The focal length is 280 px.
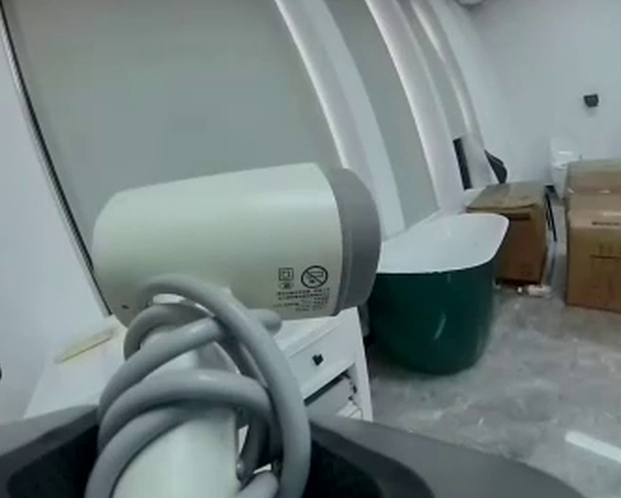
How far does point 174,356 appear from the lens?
0.080 meters

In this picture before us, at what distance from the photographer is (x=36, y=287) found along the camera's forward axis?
27.06 inches

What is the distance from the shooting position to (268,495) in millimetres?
72

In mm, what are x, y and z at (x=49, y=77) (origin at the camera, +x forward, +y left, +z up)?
(800, 1058, 828)

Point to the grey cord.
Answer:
[283, 420]

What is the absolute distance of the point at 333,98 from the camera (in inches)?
69.43

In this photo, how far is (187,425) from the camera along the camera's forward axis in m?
0.072

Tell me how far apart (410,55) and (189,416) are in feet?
9.725

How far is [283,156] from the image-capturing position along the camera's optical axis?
62.42 inches

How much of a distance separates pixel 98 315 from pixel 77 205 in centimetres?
49.3

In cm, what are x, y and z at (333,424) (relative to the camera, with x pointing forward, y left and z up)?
(8.6, -1.1, -5.6)

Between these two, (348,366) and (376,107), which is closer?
(348,366)

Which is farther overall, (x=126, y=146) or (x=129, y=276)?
(x=126, y=146)

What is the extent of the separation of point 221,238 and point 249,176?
3.4 cm

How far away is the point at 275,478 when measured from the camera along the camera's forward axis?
0.078m

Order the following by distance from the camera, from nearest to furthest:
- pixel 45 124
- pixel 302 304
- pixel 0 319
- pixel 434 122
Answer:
pixel 302 304 < pixel 0 319 < pixel 45 124 < pixel 434 122

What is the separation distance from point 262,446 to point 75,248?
1113mm

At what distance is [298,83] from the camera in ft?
5.546
